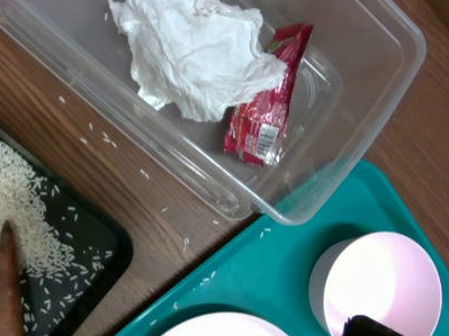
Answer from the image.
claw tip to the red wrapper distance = 27.5 cm.
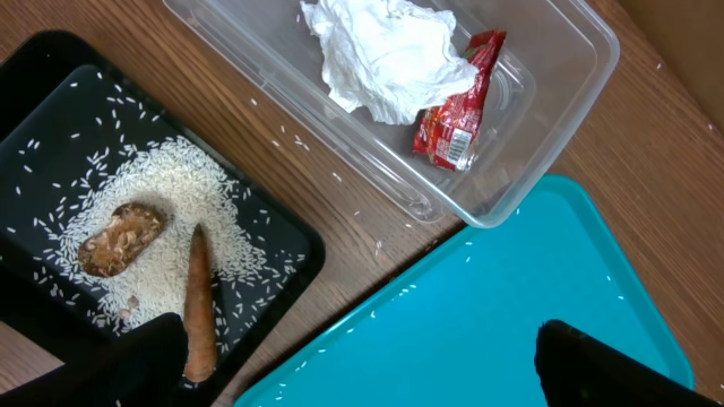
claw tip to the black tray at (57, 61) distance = 34.2 cm.
